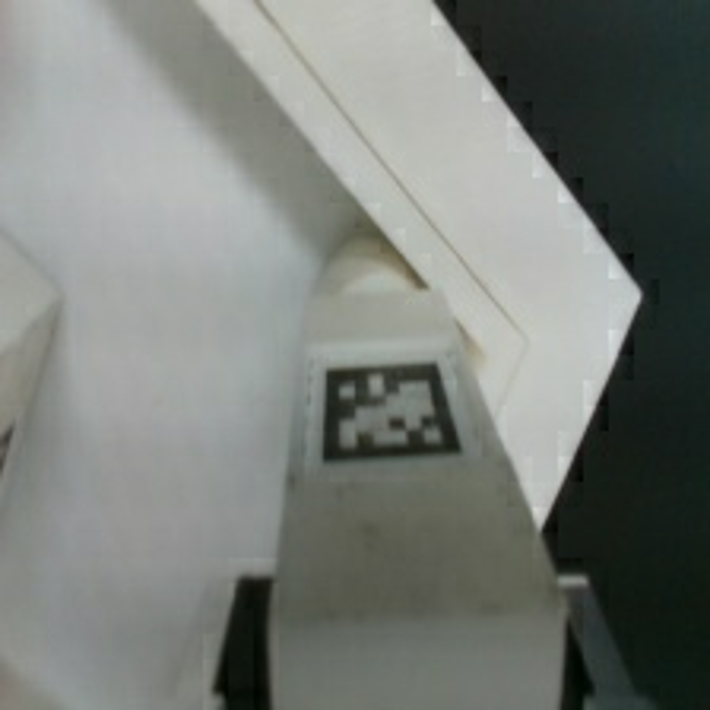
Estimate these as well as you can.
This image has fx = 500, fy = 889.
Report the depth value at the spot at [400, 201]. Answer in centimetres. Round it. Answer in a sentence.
The spot at [400, 201] has a depth from the camera of 11 centimetres.
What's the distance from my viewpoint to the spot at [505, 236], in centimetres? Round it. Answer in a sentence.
The distance from the camera to the spot at [505, 236] is 11 centimetres.
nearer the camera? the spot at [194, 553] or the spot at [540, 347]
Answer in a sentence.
Between the spot at [540, 347] and the spot at [194, 553], the nearer to the camera turns out to be the spot at [540, 347].
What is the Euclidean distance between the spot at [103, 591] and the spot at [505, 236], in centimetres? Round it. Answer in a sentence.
A string stretched from the spot at [103, 591] to the spot at [505, 236] would measure 13 centimetres.
